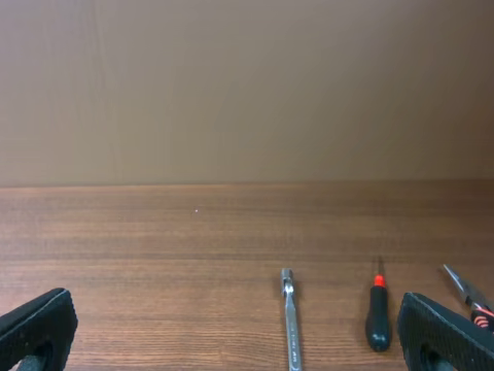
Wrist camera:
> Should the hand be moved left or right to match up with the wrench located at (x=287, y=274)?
Confirmed: right.
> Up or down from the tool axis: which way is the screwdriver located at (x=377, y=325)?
Move the gripper down.
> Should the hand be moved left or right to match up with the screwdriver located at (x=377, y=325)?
Confirmed: right.
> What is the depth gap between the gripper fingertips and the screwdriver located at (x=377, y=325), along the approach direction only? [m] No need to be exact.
Still 0.15 m.
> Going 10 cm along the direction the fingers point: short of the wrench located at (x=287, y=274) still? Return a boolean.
true
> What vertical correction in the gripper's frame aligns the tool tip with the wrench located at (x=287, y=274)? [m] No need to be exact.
Go 0.18 m down.
